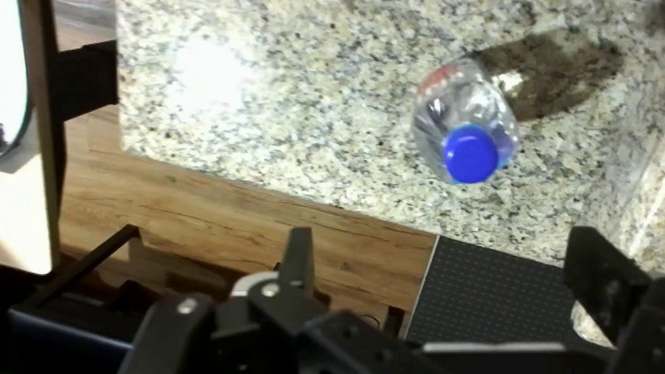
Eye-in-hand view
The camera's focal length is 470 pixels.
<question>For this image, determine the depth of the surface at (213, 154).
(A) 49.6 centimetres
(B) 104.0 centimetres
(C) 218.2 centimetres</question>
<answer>(A)</answer>
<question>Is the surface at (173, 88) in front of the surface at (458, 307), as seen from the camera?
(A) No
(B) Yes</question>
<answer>(B)</answer>
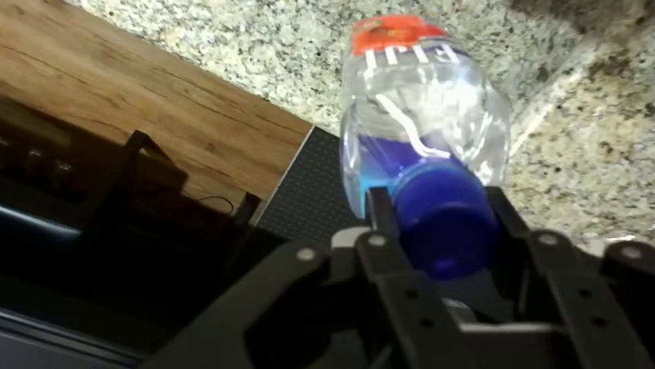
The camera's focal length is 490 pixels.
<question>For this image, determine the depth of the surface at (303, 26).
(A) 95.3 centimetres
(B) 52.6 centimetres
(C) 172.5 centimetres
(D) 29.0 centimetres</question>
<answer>(B)</answer>
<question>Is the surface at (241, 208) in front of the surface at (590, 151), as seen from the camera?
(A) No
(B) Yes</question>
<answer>(A)</answer>
